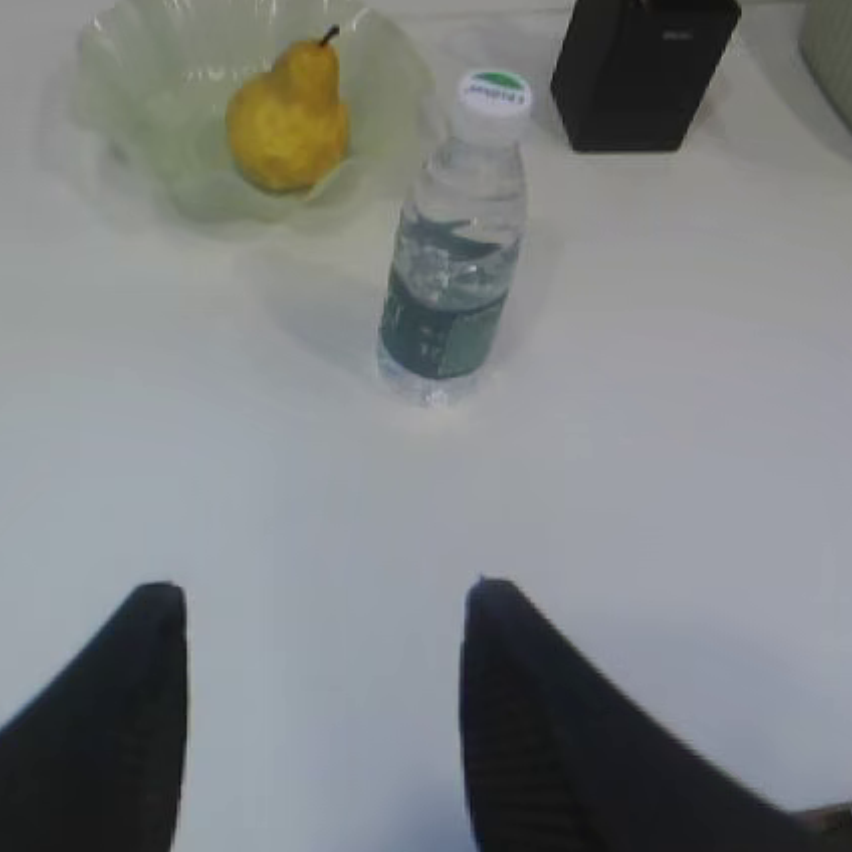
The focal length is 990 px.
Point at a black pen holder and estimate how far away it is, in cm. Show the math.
Pixel: (644, 49)
Edges: (568, 27), (712, 74)
Size in the image = sqrt((712 - 568)^2 + (74 - 27)^2) = 151 px
Physical size: about 9.2 cm
Depth = focal length * physical size / size in the image = 990 * 9.2 / 151 = 60.3 cm
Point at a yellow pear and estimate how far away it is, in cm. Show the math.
Pixel: (290, 119)
Edges: (279, 55), (296, 193)
Size in the image = sqrt((296 - 279)^2 + (193 - 55)^2) = 139 px
Physical size: about 7.5 cm
Depth = focal length * physical size / size in the image = 990 * 7.5 / 139 = 53.4 cm
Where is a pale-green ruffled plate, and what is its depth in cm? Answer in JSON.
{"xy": [131, 49], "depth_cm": 60.2}
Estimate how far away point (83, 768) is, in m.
0.079
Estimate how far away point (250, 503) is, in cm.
46.9
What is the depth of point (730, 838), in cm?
6.8
